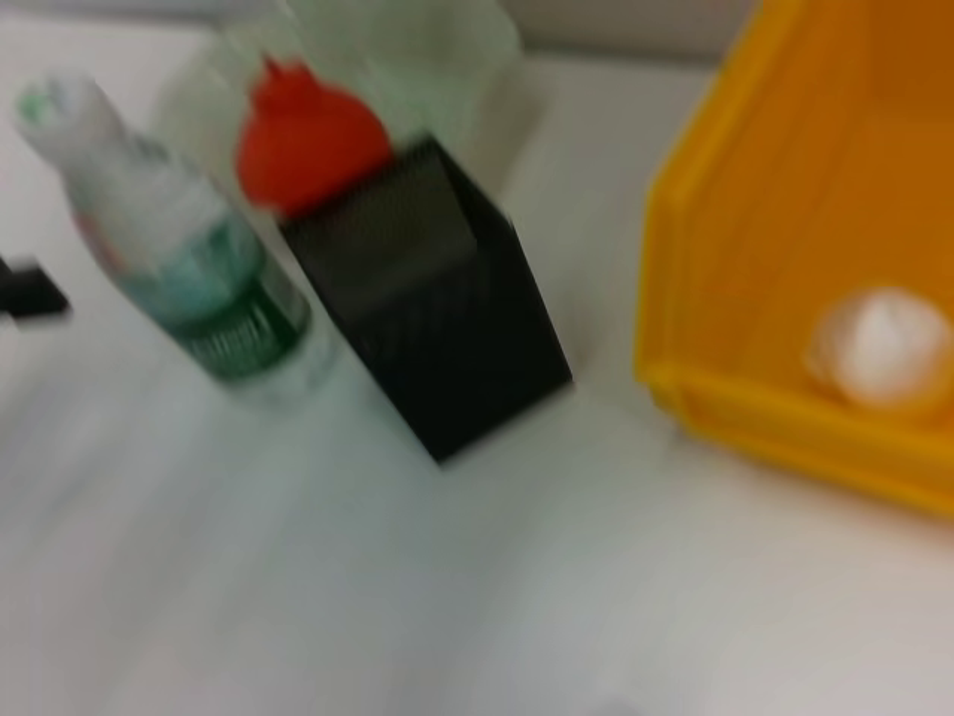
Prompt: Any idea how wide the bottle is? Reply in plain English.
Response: The width of the bottle is 5.4 cm.

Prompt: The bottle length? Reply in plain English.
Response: The longest side of the bottle is approximately 14.8 cm.

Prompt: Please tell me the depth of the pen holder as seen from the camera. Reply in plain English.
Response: The camera is separated from the pen holder by 32.6 cm.

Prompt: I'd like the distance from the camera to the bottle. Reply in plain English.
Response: From the lens, the bottle is about 35.6 cm away.

